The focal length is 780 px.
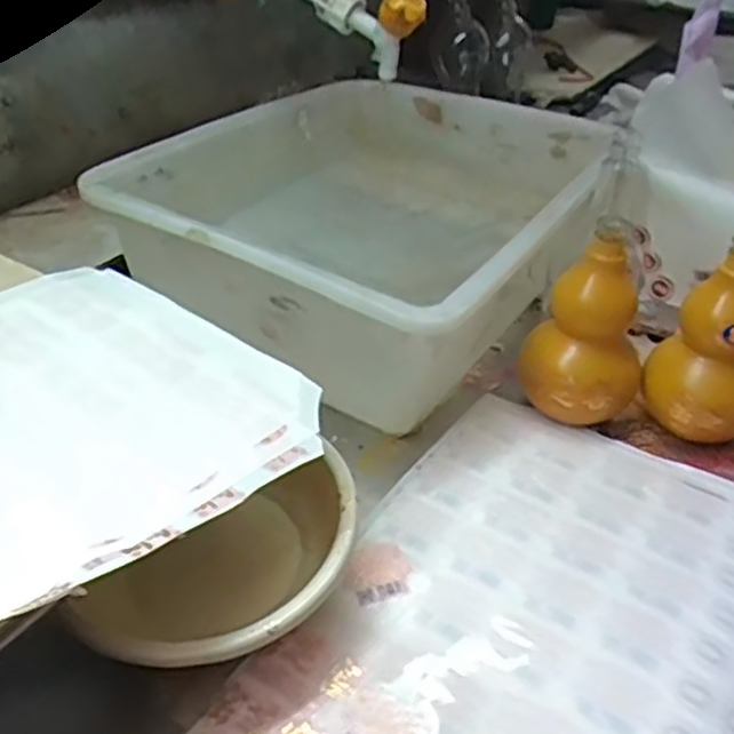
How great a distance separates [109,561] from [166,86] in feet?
2.791

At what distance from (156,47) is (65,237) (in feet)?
1.002

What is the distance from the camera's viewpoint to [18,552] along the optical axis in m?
0.376

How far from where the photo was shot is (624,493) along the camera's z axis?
0.613 m

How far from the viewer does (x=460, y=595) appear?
1.689 feet

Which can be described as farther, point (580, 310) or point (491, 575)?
point (580, 310)

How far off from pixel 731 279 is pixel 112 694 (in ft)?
1.738

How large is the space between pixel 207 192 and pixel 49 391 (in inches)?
14.67

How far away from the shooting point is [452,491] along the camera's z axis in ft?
1.949

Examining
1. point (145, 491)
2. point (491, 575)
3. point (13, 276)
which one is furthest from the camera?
point (13, 276)

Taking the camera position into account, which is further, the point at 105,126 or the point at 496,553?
the point at 105,126

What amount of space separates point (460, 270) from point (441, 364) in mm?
127

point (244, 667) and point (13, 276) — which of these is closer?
point (244, 667)

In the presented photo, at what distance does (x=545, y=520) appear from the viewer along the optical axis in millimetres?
573

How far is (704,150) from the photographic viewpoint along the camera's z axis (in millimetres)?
761

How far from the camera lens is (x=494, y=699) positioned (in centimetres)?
46.4

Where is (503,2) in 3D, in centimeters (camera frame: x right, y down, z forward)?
(19.6, -52.3, 111.7)

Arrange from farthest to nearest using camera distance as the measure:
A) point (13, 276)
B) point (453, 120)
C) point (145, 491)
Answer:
1. point (453, 120)
2. point (13, 276)
3. point (145, 491)

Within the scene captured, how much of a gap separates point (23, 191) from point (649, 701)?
0.858m

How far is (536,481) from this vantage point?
24.08 inches

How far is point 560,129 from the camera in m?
0.892

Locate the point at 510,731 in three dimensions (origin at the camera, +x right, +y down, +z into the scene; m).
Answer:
(0.083, 0.210, 0.450)

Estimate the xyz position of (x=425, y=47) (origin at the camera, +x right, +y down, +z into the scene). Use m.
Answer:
(0.086, -0.464, 1.131)
